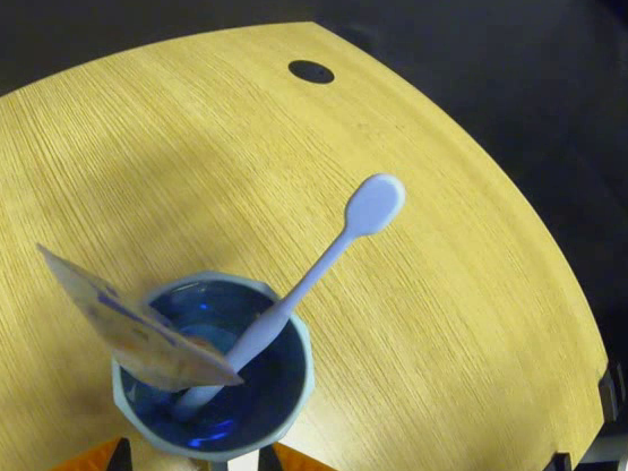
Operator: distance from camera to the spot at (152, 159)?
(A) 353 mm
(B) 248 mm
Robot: (B)
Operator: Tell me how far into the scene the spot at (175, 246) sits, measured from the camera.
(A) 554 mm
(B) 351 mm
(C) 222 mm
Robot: (C)
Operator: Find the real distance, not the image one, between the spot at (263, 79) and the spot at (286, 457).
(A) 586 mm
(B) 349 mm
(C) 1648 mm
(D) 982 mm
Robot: (B)
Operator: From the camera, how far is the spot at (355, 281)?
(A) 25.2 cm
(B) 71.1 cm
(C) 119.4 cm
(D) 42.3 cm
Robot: (A)
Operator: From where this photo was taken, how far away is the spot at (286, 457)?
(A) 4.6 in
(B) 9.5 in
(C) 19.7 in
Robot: (A)
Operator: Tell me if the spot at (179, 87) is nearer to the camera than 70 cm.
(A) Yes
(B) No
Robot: (A)
